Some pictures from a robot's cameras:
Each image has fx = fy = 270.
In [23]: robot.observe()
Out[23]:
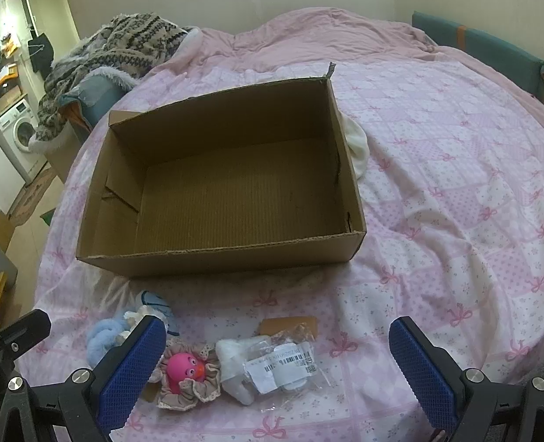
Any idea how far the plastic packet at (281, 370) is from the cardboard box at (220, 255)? ~10.6 cm
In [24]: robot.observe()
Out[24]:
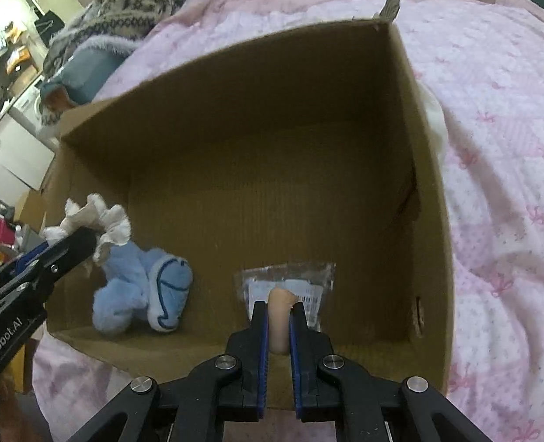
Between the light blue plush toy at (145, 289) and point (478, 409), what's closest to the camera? Point (478, 409)
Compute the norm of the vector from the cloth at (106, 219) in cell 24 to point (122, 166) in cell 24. ~15.2 cm
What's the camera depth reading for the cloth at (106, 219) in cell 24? ~14.5 cm
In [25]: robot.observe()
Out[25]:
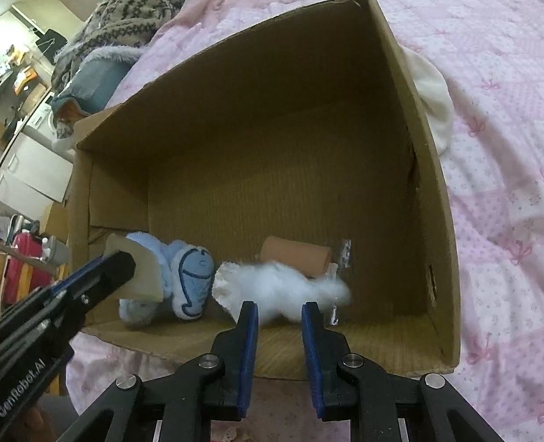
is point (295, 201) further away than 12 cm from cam Yes
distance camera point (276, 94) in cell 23 ~27.8 cm
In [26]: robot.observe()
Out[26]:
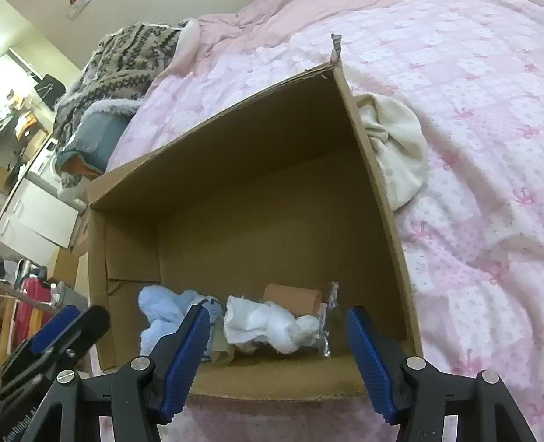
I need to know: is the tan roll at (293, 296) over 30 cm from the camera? No
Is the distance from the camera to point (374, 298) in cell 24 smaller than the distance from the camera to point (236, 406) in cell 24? No
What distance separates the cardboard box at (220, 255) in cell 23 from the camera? ~21.9 cm
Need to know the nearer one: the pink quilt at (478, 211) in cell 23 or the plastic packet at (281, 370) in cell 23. The plastic packet
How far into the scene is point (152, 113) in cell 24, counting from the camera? ~18.2 cm
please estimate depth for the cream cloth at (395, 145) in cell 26 ~24.6 cm
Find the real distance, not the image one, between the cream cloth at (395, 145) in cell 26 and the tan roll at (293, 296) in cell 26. ~17.9 cm
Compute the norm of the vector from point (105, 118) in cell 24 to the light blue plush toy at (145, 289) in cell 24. ~14.2 cm
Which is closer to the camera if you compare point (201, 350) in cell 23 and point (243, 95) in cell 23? Point (201, 350) in cell 23
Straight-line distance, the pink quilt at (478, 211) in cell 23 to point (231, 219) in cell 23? ~32.7 cm
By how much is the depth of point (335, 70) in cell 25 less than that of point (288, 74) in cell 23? 59.1 cm
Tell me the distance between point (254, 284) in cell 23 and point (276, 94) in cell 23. ~20.9 cm
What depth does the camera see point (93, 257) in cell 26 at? ~24.0 cm
